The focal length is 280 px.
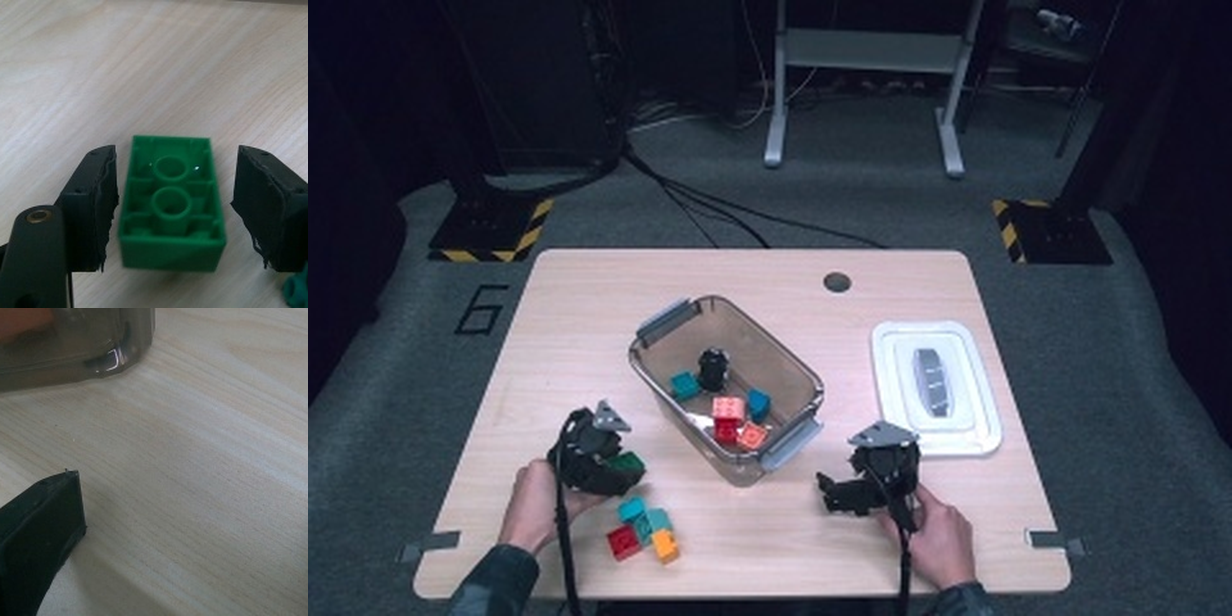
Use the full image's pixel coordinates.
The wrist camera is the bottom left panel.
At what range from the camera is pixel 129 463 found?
0.368 feet

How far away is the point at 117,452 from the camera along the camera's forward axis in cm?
11.5

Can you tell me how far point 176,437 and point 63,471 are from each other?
0.05 m

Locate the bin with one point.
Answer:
(115,346)

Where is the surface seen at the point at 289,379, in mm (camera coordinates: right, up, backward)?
(63, 39, -122)

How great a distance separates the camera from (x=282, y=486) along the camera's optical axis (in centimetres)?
10.0

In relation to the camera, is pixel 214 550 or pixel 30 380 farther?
pixel 30 380

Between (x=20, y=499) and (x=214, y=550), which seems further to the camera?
(x=214, y=550)

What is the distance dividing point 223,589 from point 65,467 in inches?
2.92

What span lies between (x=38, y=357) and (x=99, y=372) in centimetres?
3.1

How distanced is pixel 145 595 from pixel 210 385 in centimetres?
9.0

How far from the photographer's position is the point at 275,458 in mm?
105

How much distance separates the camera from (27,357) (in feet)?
0.47

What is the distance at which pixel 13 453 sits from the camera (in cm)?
12.1

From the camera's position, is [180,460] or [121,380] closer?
[180,460]

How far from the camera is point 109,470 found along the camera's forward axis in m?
0.11

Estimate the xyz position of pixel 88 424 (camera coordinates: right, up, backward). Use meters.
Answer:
(-0.027, 0.016, -0.123)

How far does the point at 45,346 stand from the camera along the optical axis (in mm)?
143
